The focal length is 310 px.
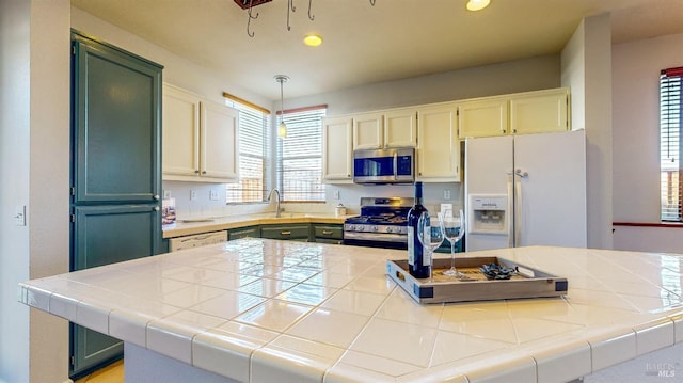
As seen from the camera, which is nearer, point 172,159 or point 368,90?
point 172,159

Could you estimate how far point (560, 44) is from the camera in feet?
9.64

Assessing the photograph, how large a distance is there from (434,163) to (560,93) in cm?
127

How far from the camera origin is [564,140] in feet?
8.06

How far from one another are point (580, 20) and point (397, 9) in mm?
1529

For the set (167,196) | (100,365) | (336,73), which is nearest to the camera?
(100,365)

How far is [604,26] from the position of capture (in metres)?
2.48

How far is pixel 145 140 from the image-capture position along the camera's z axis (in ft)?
7.48

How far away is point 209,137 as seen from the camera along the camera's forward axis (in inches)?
124

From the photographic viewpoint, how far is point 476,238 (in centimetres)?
273

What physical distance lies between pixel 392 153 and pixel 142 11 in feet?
8.26

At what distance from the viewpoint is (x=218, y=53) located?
3105 millimetres

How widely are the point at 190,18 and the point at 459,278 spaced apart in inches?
108

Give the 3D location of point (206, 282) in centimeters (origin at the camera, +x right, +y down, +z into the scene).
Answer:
(-43, 29, 98)

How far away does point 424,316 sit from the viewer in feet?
2.35

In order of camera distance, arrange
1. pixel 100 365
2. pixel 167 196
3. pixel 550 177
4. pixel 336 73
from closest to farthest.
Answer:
1. pixel 100 365
2. pixel 550 177
3. pixel 167 196
4. pixel 336 73

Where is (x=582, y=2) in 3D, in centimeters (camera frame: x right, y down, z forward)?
(178, -140, 231)

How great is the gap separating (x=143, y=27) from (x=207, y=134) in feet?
3.32

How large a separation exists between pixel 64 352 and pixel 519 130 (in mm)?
3887

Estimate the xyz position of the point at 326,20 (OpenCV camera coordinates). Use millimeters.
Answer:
(-124, -1367, 2502)

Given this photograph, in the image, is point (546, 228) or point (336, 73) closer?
point (546, 228)

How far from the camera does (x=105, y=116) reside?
2.03 metres
